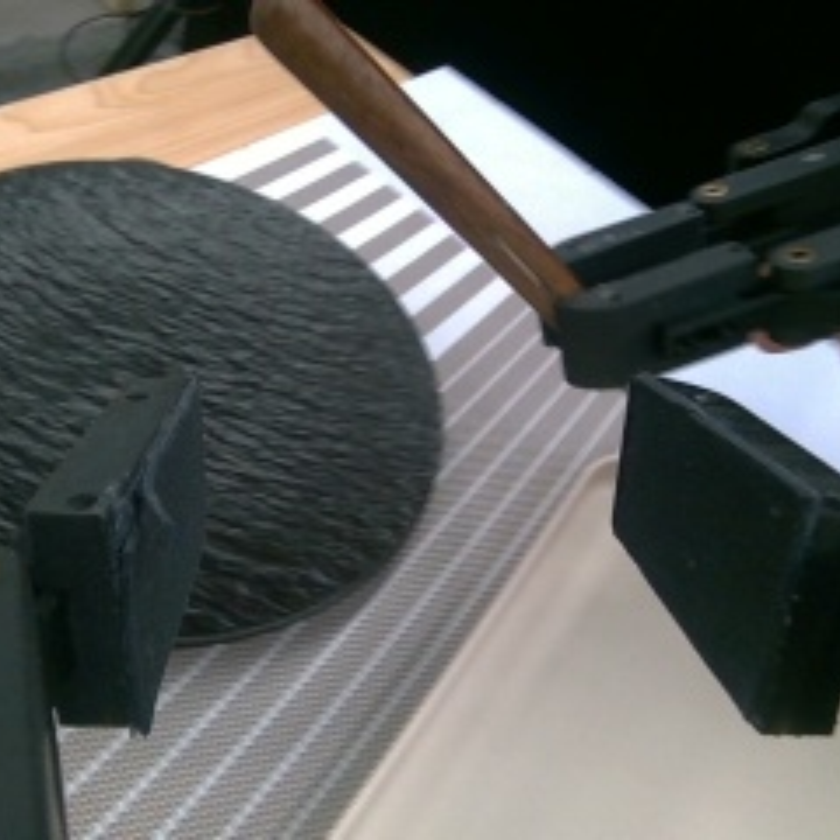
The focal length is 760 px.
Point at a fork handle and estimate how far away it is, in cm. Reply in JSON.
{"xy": [397, 131], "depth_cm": 13.6}
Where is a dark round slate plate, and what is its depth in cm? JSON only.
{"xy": [117, 295], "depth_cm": 29.1}
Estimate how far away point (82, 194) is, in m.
0.307
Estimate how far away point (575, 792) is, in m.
0.240
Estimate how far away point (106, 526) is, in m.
0.070
